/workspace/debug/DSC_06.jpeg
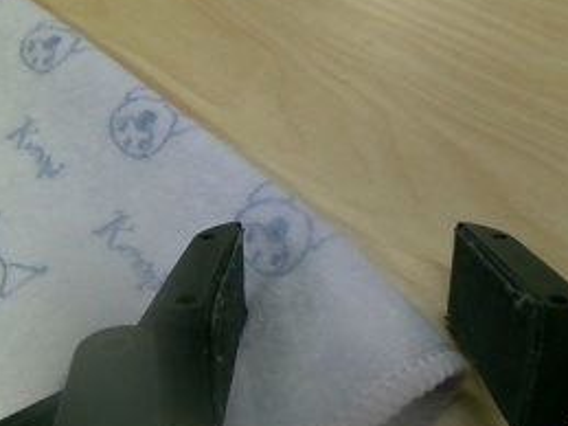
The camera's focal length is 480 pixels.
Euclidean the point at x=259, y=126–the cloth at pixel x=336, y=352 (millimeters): 80
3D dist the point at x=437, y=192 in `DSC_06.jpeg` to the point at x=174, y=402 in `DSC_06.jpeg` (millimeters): 85
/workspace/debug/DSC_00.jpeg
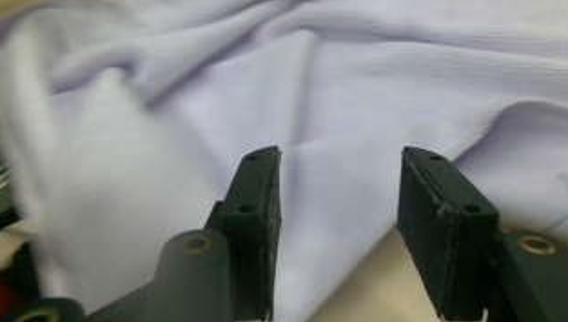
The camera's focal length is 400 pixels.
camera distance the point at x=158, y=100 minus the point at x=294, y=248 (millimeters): 83
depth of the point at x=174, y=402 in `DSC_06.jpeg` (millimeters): 73
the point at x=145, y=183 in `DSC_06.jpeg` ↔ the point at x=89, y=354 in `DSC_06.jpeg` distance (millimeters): 76
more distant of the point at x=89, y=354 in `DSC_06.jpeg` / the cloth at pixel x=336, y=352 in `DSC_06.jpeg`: cloth at pixel x=336, y=352 in `DSC_06.jpeg`
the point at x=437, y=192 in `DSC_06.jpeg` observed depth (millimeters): 126
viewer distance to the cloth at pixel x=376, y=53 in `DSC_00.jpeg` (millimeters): 231
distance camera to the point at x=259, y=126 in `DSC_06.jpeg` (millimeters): 148
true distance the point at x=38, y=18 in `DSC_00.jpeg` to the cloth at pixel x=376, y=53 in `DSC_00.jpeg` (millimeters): 274
